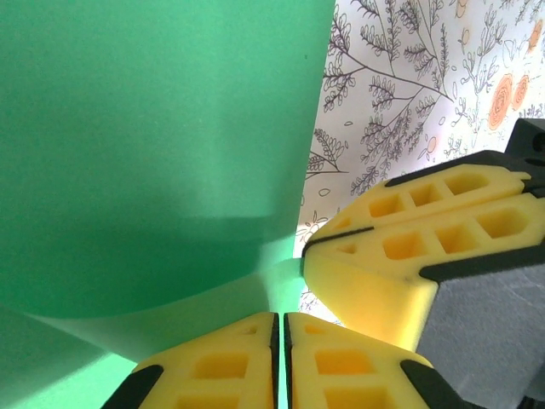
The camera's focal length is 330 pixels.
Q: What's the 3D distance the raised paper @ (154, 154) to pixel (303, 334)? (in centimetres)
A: Approximately 5 centimetres
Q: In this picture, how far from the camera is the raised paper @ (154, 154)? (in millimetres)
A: Approximately 77 millimetres
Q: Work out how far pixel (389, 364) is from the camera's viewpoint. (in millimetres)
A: Approximately 62 millimetres
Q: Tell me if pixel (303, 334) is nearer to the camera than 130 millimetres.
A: Yes
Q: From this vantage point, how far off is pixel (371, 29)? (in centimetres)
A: Approximately 12 centimetres
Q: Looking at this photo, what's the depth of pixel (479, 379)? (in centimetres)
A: Approximately 9 centimetres
